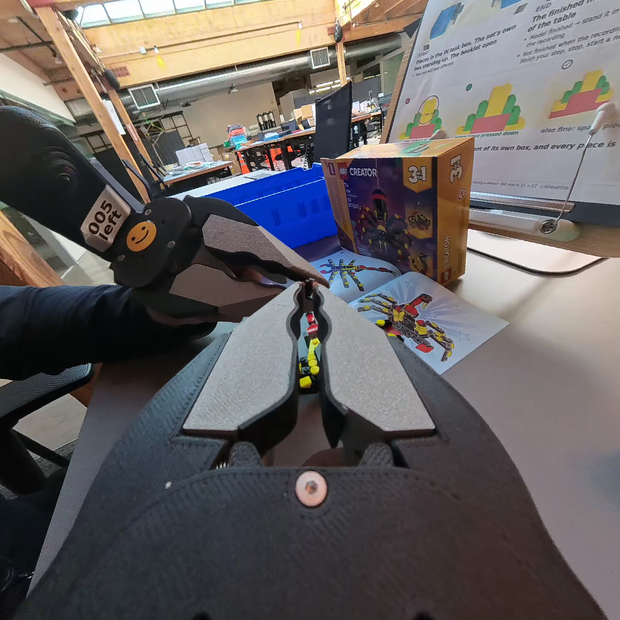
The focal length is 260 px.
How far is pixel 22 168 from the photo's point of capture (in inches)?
4.87

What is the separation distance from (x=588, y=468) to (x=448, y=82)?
389mm

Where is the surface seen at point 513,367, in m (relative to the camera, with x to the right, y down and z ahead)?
(0.158, 0.045, 0.202)

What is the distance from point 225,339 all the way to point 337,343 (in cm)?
4.0

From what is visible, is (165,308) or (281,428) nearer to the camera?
(281,428)

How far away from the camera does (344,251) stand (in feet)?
1.406

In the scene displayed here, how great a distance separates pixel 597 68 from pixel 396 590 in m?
0.356

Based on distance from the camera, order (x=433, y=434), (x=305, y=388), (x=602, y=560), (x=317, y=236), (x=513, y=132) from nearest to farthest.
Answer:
(x=433, y=434), (x=602, y=560), (x=305, y=388), (x=513, y=132), (x=317, y=236)

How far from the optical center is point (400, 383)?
7.7 cm

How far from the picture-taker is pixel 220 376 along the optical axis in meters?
0.078

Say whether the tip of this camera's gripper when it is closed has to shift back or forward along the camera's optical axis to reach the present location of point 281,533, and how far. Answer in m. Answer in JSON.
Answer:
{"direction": "back", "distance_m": 0.109}

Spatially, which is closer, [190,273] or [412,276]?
[190,273]

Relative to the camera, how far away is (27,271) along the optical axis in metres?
0.820

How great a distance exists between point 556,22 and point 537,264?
0.211 metres

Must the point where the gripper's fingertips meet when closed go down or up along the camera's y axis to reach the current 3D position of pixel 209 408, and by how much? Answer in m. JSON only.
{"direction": "down", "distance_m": 0.040}

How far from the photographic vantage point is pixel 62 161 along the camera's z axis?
138 mm

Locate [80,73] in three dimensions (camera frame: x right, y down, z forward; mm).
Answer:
(-3250, -3346, 3685)

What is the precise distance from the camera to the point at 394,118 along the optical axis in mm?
370

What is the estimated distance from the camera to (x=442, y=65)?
1.012 feet

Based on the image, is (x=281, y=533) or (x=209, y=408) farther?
(x=209, y=408)

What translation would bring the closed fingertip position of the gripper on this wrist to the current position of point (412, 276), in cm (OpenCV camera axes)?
(12.1, -2.5, 15.2)

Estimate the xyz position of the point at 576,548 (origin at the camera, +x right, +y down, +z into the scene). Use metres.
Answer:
(0.125, 0.112, 0.122)

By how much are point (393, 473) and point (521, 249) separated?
0.376 m

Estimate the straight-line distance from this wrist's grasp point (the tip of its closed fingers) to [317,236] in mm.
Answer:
358

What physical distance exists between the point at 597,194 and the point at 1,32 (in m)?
7.688

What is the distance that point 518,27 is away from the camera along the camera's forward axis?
9.69 inches

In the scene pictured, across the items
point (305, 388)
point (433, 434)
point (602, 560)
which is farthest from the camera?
point (305, 388)
